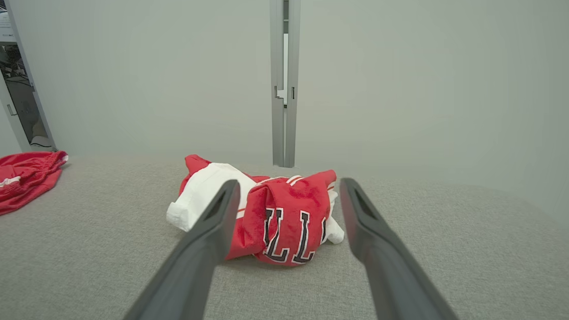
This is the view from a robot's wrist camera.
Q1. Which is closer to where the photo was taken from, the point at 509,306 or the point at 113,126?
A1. the point at 509,306

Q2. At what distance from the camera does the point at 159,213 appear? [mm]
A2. 364 mm

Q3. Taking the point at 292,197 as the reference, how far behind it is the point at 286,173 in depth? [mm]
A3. 231 mm

